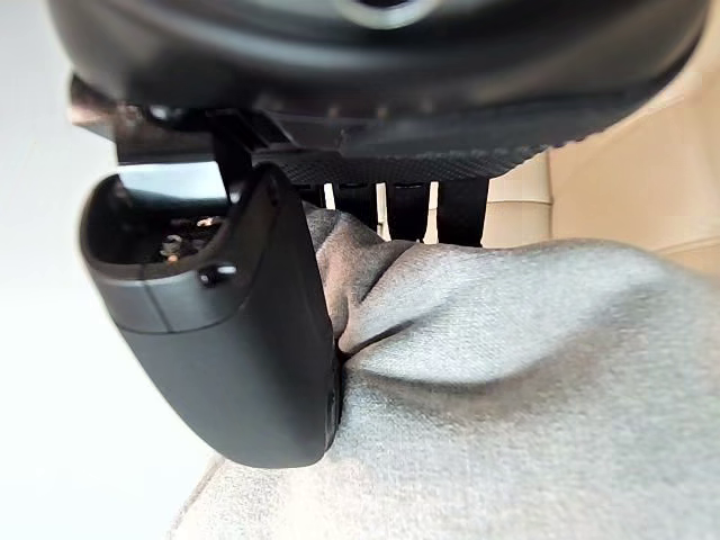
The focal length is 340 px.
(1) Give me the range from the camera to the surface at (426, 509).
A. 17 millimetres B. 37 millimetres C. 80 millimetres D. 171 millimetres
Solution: C
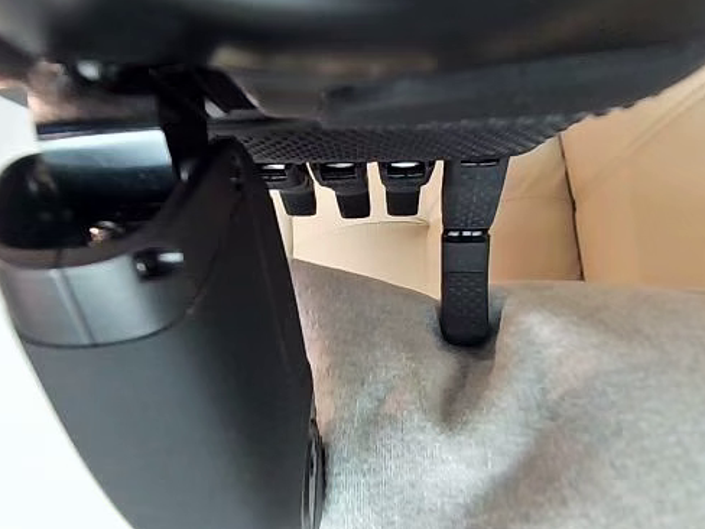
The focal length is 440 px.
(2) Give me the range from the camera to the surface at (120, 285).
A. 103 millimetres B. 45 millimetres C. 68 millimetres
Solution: B
